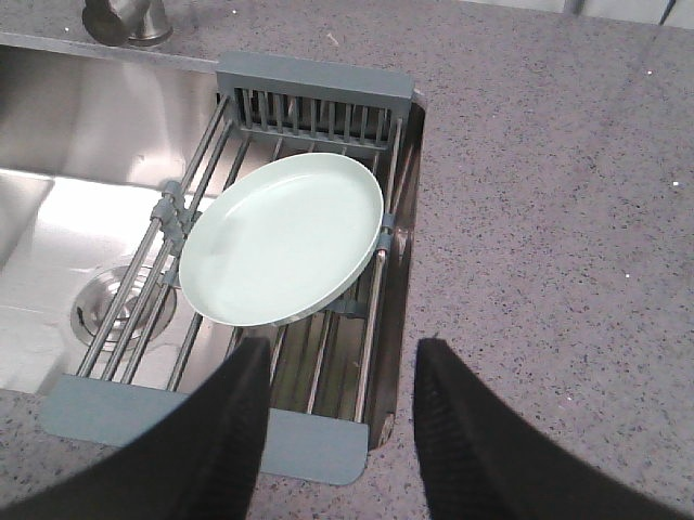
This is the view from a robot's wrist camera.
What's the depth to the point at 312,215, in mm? roughly 469 mm
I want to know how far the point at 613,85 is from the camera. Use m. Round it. roughly 0.53 m
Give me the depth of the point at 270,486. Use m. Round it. roughly 0.30 m
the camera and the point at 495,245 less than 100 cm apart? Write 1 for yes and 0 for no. 1
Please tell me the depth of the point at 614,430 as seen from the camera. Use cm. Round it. roughly 32 cm
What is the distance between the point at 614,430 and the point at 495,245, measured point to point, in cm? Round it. roughly 15 cm
